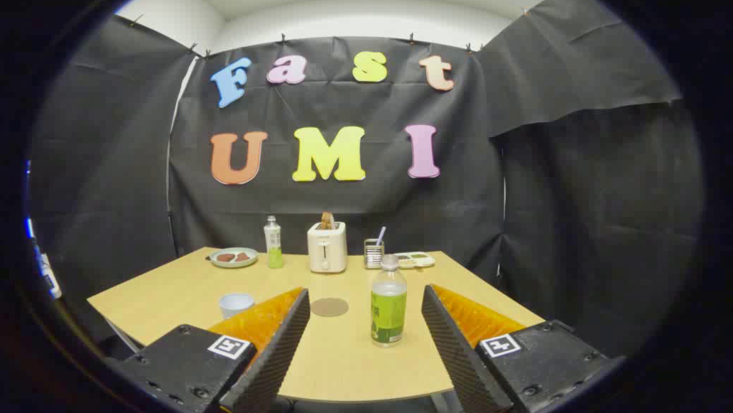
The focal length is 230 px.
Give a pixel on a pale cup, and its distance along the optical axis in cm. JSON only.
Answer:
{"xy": [236, 304], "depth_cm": 33.7}

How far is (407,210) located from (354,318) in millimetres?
709

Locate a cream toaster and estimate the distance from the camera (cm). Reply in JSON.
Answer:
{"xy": [327, 246], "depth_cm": 75.6}

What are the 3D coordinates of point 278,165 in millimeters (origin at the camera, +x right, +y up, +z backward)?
(-426, 222, -1039)

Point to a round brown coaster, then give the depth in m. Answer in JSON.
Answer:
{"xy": [330, 306], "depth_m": 0.522}

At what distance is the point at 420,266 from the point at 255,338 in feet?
2.562

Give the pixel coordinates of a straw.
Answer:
(381, 235)

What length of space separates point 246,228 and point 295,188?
34.3 cm

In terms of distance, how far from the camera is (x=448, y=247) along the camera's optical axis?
3.546 ft

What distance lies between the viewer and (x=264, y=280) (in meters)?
0.655

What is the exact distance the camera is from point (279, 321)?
0.101 m

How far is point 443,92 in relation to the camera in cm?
106.3

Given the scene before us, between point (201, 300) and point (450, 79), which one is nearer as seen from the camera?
point (201, 300)

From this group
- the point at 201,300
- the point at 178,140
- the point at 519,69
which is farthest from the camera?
the point at 178,140

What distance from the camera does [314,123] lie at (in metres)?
1.048

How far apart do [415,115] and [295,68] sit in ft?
2.430

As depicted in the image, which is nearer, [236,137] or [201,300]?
[201,300]

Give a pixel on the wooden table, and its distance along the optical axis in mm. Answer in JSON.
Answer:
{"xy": [333, 364], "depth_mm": 297}

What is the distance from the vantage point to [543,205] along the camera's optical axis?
76.3 cm

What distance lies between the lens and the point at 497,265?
1.048 m

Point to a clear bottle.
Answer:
(389, 307)

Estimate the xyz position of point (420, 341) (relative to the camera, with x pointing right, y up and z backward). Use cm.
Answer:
(10.3, -30.3, -36.2)

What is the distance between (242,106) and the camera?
0.998 m
